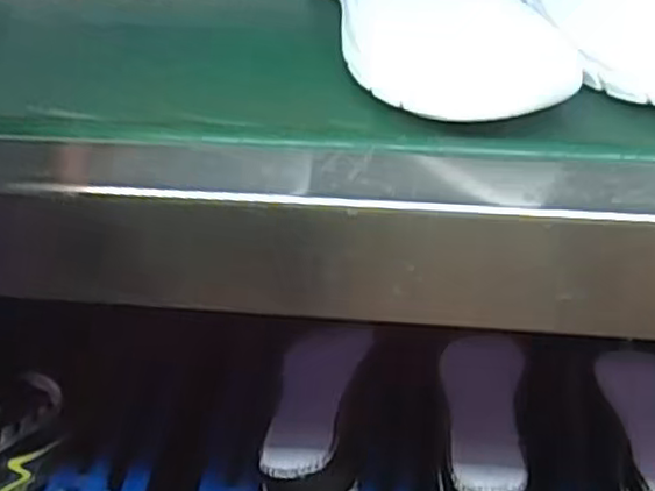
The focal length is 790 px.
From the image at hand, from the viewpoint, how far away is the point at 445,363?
0.727 metres

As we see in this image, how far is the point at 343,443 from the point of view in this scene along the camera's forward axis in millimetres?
640

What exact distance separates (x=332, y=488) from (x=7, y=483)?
28.6 centimetres

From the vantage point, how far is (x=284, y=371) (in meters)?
0.752

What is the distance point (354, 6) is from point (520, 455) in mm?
372

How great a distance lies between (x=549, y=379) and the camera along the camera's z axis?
0.760 m

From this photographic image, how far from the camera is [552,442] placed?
0.734 metres

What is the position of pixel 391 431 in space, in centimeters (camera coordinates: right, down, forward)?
(6.0, 17.2, 72.7)

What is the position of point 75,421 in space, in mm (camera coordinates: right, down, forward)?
(-255, 180, 819)

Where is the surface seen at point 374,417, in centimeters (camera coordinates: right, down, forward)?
(4.4, 16.0, 73.2)

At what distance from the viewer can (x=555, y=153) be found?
1.220ft

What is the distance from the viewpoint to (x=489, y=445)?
24.82 inches

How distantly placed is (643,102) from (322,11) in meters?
0.202

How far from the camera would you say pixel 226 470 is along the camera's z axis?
0.739 meters

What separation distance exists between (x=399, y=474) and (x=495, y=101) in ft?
1.423

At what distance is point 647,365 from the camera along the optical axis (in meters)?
0.718

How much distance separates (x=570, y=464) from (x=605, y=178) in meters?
0.444
